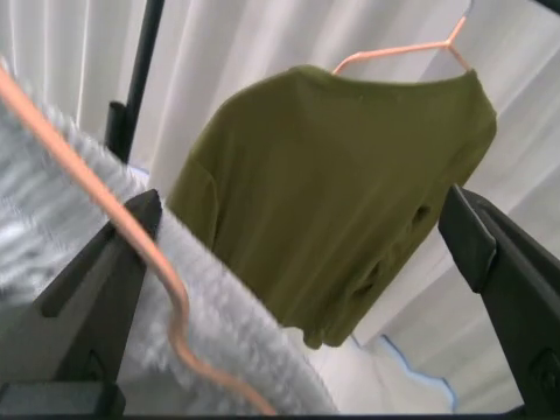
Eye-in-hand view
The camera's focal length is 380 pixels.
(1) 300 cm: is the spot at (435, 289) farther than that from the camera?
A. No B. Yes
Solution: A. No
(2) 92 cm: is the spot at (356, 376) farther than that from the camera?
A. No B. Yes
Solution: B. Yes
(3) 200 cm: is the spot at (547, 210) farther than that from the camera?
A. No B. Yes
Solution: A. No
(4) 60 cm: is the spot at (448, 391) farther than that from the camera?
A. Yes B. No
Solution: A. Yes
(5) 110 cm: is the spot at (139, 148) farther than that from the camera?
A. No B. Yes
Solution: B. Yes
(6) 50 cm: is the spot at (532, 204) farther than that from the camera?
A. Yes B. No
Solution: A. Yes
